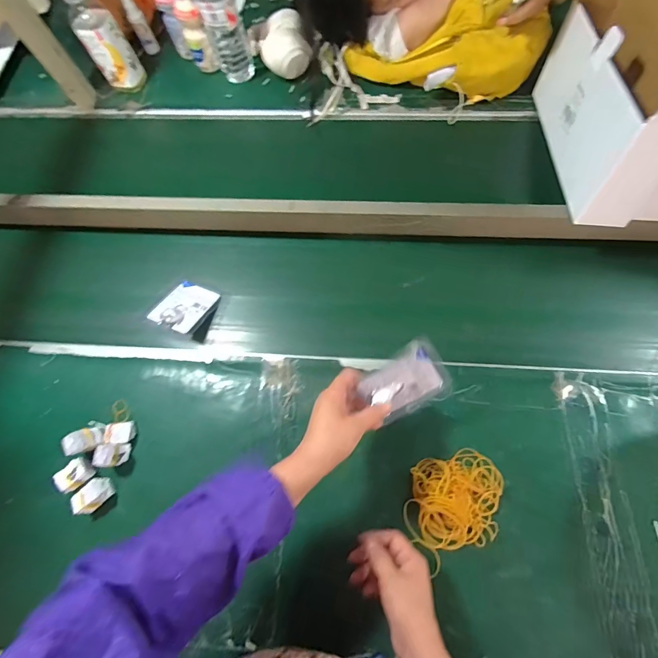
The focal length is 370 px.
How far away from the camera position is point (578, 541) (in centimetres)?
46.8

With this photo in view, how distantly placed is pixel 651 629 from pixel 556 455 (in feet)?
0.688

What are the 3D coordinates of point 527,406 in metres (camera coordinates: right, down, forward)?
(0.293, 0.113, 0.526)

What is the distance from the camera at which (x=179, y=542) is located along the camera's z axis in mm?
332

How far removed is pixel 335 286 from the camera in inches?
26.32

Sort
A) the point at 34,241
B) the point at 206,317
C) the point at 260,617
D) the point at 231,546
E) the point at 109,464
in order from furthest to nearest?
the point at 34,241, the point at 206,317, the point at 109,464, the point at 260,617, the point at 231,546

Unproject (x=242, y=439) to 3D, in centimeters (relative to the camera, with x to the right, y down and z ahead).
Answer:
(-12.4, 16.1, 55.3)

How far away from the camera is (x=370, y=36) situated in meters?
0.707

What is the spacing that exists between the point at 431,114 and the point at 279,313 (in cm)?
49.6

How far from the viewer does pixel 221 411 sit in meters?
0.574

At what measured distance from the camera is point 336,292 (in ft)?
2.194

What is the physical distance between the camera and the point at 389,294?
0.629 meters

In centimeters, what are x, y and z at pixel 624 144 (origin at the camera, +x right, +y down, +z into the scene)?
(36.7, -22.8, 42.8)

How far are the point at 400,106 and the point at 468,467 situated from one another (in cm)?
70.0

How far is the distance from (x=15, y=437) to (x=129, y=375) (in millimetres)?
199

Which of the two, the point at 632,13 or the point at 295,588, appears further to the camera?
the point at 632,13

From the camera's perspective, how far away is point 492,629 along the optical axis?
45.2 cm

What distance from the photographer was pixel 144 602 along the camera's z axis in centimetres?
30.4

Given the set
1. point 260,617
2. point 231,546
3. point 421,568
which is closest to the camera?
point 231,546

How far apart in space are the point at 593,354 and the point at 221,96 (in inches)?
35.28

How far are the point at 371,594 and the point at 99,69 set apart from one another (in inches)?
42.08

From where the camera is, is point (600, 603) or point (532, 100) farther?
point (532, 100)
